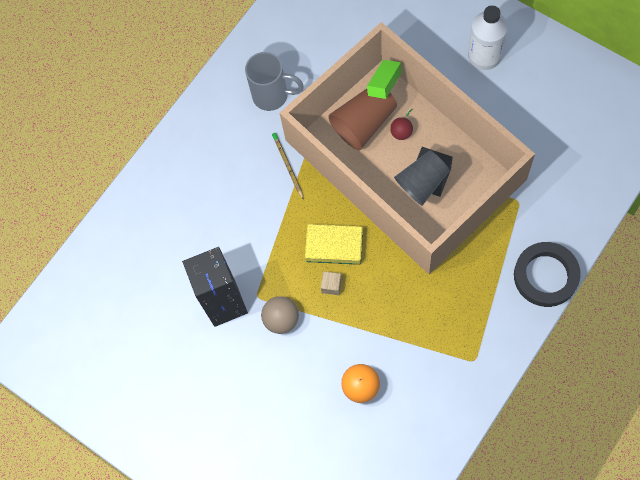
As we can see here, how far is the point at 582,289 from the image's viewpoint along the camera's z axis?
2524 millimetres

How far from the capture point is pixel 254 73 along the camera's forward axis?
6.615 ft

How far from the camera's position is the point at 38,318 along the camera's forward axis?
6.345ft

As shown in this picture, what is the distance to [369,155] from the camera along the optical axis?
1.995 meters

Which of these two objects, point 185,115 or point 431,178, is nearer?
point 431,178

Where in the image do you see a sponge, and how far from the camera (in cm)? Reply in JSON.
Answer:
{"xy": [334, 244], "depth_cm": 191.5}

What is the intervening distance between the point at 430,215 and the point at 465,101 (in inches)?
8.59

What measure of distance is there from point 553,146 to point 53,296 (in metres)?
0.971

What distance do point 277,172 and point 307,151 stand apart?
0.274 feet

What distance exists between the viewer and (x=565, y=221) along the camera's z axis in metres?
1.932

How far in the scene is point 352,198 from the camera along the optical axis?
1.944 m

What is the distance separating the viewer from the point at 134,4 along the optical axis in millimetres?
2863

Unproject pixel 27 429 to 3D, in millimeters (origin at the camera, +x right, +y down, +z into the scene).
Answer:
(-691, 448, 2497)

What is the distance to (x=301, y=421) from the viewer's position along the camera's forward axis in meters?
1.842

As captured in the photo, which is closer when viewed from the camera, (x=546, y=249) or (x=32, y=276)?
(x=546, y=249)

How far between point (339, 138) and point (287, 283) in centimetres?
30.1

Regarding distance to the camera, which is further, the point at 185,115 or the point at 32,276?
the point at 32,276

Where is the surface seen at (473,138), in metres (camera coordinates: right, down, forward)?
(0.288, -0.191, 1.985)

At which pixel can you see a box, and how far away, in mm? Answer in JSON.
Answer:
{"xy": [215, 286], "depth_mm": 1724}
